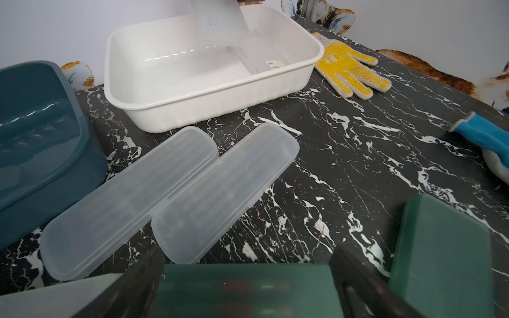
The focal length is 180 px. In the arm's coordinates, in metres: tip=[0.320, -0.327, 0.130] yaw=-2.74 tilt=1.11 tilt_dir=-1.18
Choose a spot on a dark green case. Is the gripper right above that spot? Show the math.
Dark green case: pixel (248, 292)
Going straight down, the gripper lands at: (247, 274)
Gap right in the image ≈ 0.001 m
Gap up in the image ≈ -0.013 m
Image right, in the arm's axes = (cos(yaw), sin(yaw)) = (cos(-2.74), sin(-2.74)) = (-0.920, -0.391)
Image up, in the arm's axes = (-sin(yaw), cos(yaw)) = (0.391, -0.920)
Move = gap right × image right + gap up × image up = 0.001 × (-0.920, -0.391) + (-0.013) × (0.391, -0.920) = (-0.006, 0.012) m
New position = tip + move = (0.320, -0.327) + (-0.006, 0.012) = (0.314, -0.315) m
Length of the move = √((-0.006)² + 0.012²) = 0.013 m
Lined up (within 0.02 m)? 0.013 < 0.02, so yes
